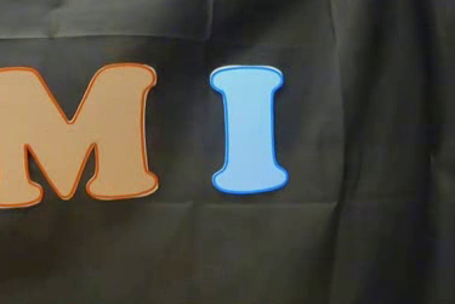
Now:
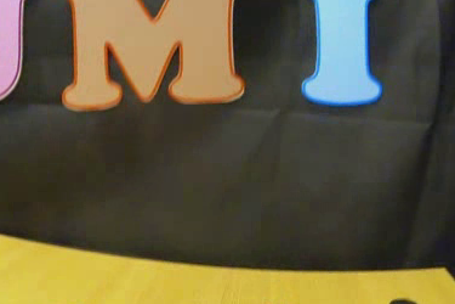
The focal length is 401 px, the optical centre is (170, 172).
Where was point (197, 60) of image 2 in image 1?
[112, 159]
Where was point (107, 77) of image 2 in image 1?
[27, 177]
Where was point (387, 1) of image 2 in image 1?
[293, 88]
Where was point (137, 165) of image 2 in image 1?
[61, 258]
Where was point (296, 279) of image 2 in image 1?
out of view
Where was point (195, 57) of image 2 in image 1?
[110, 157]
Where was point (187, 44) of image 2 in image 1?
[102, 145]
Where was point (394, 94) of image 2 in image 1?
[300, 178]
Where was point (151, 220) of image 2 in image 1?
out of view
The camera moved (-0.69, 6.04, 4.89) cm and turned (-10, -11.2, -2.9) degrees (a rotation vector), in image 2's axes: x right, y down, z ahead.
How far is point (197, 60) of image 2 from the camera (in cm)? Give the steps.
Same point in image 1: (112, 159)
Lens distortion: too large to triangulate
Estimated depth ≈ 66.3 cm
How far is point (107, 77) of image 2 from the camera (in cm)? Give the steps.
Same point in image 1: (27, 177)
Lens distortion: too large to triangulate
Estimated depth ≈ 69.2 cm
